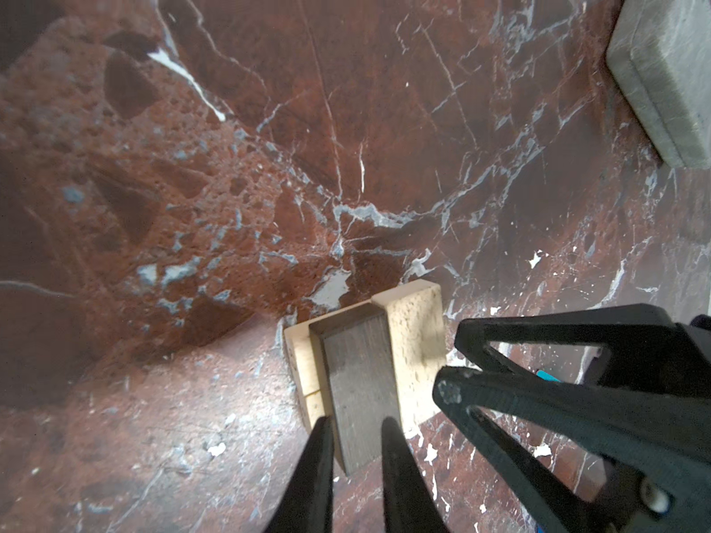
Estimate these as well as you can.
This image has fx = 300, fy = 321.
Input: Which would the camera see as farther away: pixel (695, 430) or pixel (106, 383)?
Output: Pixel (106, 383).
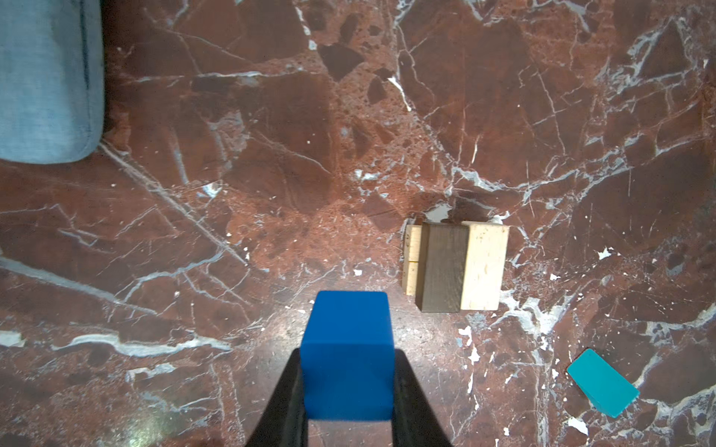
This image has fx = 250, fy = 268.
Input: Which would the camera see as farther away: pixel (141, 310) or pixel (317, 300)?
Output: Pixel (141, 310).
